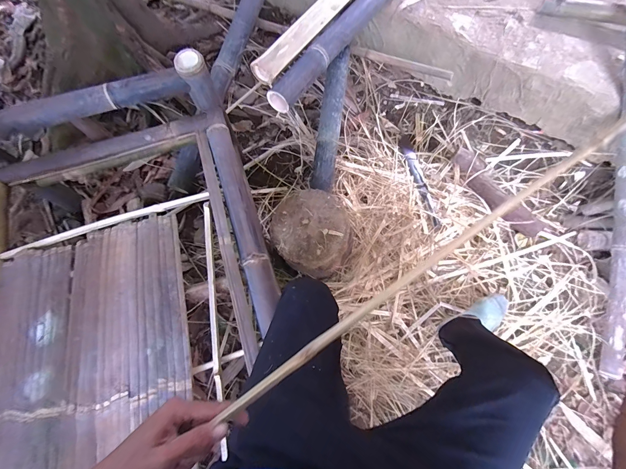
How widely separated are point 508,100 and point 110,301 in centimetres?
145.0

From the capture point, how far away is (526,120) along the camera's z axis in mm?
1114

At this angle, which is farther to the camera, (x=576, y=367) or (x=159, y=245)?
(x=576, y=367)

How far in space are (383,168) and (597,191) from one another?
0.770 meters

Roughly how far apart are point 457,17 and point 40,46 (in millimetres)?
1953

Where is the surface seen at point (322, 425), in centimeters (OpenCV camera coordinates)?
(1.7, 33.0, 50.2)

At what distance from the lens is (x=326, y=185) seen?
1.040 m

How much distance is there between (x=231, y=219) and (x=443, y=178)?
2.702 feet

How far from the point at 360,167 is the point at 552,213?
707 millimetres

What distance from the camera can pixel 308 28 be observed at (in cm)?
97.3

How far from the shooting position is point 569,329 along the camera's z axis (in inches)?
35.84

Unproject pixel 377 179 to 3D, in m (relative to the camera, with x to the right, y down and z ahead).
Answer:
(0.247, -0.211, 1.112)

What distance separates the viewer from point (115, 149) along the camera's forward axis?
2.737 ft

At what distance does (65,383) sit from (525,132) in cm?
160.0

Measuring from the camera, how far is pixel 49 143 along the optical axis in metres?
1.212

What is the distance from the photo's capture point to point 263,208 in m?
1.121

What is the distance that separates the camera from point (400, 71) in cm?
126.4

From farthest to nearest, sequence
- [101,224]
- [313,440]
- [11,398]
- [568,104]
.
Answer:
[568,104] → [101,224] → [11,398] → [313,440]

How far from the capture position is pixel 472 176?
42.08 inches

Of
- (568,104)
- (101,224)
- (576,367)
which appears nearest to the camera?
(101,224)

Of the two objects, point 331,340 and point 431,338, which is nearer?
point 331,340

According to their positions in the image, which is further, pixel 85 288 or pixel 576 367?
pixel 576 367

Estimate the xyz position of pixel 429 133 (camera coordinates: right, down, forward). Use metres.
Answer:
(0.480, -0.416, 1.202)
